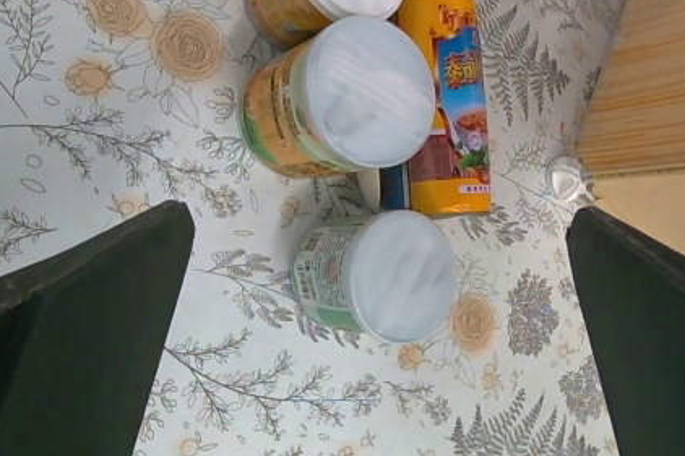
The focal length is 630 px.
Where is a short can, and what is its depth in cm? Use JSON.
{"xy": [375, 276], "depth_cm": 31.4}
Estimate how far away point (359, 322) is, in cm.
30.9
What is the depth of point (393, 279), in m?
0.319
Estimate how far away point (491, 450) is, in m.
0.431
